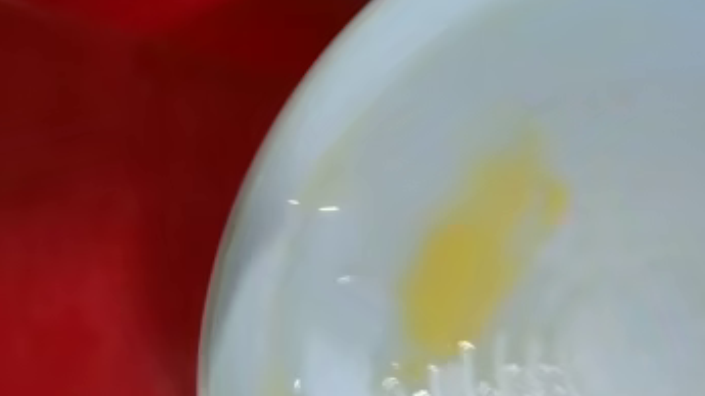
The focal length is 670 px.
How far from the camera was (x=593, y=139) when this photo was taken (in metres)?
0.15

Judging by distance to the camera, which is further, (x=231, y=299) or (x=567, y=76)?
(x=567, y=76)

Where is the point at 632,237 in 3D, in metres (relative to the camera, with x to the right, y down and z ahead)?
(0.059, 0.008, 0.152)

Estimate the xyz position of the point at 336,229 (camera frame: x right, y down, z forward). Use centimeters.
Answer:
(-0.4, 0.6, 13.2)

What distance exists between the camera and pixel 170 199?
13.8cm

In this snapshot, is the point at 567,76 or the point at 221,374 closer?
the point at 221,374

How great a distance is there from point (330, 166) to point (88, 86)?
5.4cm

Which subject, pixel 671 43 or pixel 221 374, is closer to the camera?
pixel 221 374

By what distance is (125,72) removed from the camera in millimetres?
136

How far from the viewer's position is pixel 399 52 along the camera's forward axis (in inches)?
5.11

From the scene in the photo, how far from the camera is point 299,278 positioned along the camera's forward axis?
0.13 m

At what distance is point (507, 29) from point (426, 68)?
0.02 metres

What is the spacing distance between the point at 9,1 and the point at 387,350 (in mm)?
107

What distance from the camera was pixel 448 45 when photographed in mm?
134

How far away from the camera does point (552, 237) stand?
14.8 centimetres

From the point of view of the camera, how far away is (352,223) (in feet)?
0.44

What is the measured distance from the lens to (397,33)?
0.13 metres

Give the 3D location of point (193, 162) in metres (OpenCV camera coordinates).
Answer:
(-0.035, -0.008, 0.140)

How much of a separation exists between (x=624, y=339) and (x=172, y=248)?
100mm

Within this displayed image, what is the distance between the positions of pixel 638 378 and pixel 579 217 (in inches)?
1.53

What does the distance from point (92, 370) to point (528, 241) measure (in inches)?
3.78
